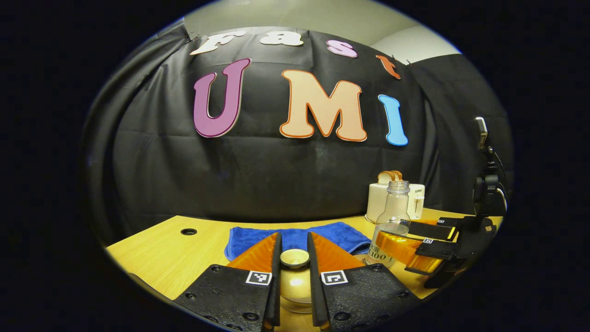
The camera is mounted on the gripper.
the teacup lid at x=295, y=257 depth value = 0.101 m
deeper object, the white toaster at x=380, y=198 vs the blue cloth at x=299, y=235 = the white toaster
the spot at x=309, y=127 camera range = 0.463 m
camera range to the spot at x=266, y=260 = 0.089 m
